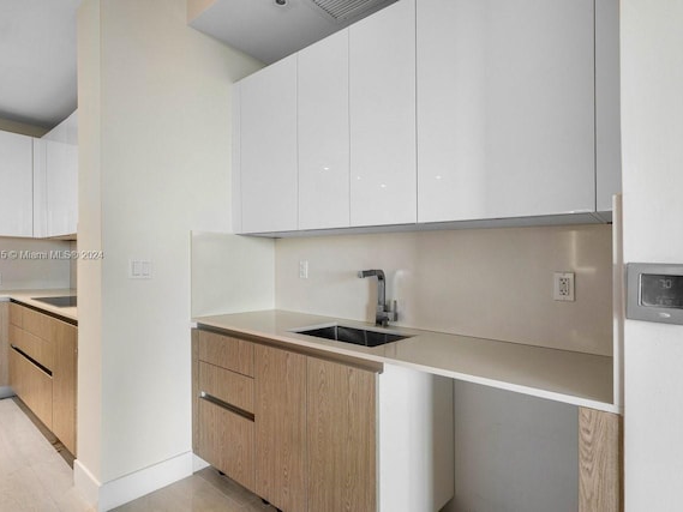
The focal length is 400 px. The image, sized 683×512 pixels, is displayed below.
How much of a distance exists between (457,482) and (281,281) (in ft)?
4.96

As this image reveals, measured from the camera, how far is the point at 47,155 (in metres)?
3.53

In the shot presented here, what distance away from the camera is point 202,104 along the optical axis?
2.30m

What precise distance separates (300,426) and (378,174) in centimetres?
110

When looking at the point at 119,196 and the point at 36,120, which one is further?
the point at 36,120

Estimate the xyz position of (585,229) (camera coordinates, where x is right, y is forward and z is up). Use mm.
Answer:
(900, 1487, 97)

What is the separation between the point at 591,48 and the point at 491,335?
1.09 meters

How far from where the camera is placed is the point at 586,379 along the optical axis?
116 cm

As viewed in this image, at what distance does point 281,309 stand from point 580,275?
5.66 feet

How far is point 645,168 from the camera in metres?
0.87

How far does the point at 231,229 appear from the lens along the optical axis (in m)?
2.45

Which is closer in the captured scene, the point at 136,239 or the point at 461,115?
the point at 461,115

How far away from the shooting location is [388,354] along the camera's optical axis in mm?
1433

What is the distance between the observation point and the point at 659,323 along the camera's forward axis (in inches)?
33.7

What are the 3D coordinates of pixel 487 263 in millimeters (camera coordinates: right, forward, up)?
(630, 1729, -31)

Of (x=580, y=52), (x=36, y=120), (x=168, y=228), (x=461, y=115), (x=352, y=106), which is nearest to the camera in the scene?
(x=580, y=52)

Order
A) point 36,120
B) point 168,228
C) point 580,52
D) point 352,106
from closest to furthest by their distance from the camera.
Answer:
point 580,52 < point 352,106 < point 168,228 < point 36,120

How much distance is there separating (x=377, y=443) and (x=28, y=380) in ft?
9.31

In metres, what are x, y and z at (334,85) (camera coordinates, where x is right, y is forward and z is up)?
(-0.03, 1.87, 0.80)

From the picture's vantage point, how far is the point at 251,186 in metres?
2.33

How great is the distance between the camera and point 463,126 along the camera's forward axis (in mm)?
1449

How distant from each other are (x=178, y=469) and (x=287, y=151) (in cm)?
180
